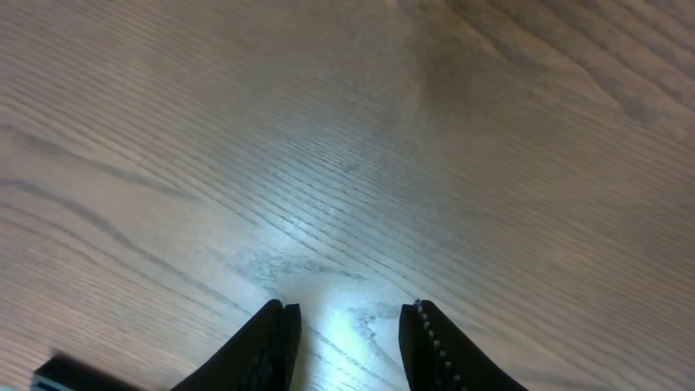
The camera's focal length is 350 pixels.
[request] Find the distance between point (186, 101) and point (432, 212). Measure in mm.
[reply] 195mm.
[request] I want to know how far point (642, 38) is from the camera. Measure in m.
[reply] 0.215m.
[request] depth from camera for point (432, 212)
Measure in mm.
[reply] 255mm.
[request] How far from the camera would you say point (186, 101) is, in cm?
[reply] 25.4cm.
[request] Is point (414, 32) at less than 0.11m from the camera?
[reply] Nope.
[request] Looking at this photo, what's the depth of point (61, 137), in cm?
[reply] 27.0cm.
